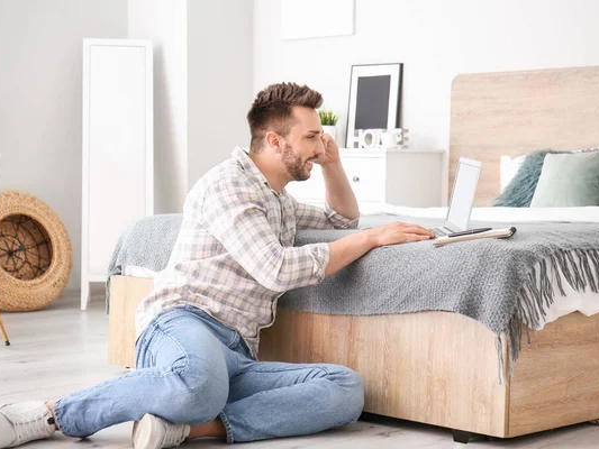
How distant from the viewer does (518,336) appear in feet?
7.99

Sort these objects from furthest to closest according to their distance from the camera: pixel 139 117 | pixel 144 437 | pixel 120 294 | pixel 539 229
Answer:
pixel 139 117 → pixel 120 294 → pixel 539 229 → pixel 144 437

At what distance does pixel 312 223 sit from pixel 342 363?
1.51 feet

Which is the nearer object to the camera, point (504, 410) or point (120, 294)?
point (504, 410)

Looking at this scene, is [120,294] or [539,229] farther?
[120,294]

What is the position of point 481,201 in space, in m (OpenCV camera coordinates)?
(0.86, -0.11, 4.94)

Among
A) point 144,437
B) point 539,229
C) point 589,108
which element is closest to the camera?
point 144,437

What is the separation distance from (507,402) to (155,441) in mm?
820

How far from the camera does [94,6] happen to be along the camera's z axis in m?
5.87

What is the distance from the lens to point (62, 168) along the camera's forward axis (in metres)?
5.77

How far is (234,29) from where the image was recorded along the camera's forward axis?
5864mm

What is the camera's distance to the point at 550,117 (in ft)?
15.4

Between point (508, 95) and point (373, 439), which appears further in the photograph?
point (508, 95)

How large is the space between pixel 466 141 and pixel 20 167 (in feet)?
7.77

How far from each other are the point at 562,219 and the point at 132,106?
9.08ft

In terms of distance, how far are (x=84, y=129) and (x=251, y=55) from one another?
108 centimetres

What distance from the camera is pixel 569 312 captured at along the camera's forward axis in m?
2.62

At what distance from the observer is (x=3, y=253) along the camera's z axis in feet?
17.8

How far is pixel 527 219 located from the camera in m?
3.58

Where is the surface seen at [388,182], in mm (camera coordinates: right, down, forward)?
(416, -198, 4925)

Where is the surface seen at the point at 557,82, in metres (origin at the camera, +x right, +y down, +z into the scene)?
(1.15, -0.63, 4.67)

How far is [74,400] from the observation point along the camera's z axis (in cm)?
250

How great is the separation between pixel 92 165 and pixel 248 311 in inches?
118
